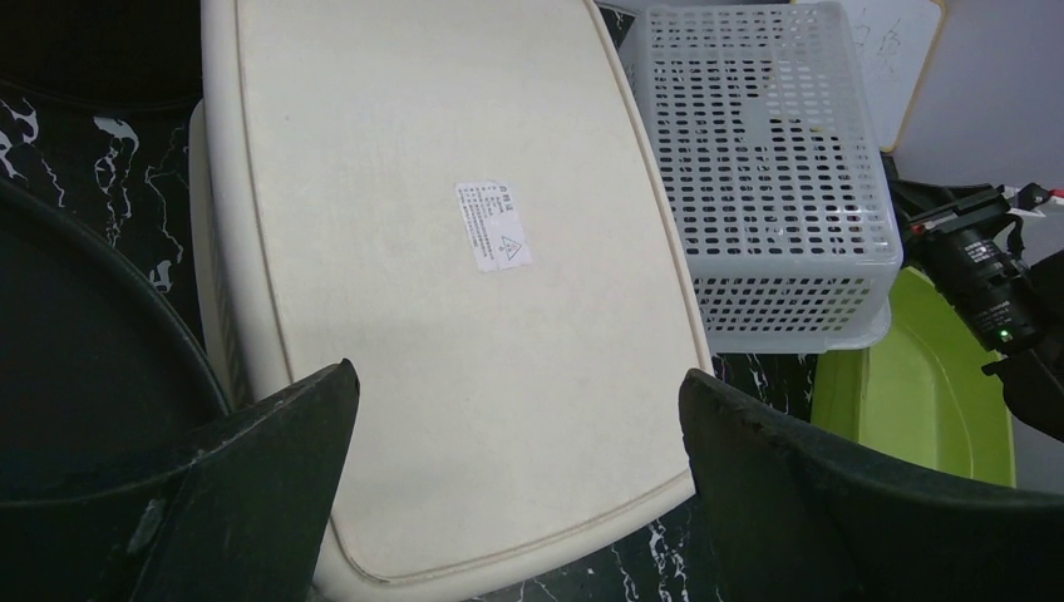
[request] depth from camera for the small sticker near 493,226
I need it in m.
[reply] 0.272m
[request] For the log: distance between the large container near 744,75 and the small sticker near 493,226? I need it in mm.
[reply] 336mm
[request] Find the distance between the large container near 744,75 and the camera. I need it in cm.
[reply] 47.6cm
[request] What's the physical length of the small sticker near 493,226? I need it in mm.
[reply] 47mm
